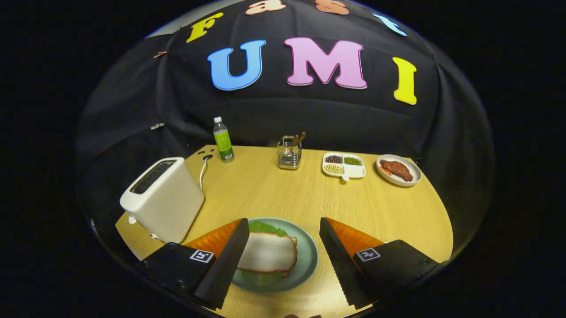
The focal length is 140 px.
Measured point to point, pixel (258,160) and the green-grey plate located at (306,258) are 468 mm apart.
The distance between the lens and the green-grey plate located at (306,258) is 212 mm.
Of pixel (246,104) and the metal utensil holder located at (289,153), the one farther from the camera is pixel (246,104).
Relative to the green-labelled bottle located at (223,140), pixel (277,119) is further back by 109 mm.
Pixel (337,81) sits 494 mm from the camera.
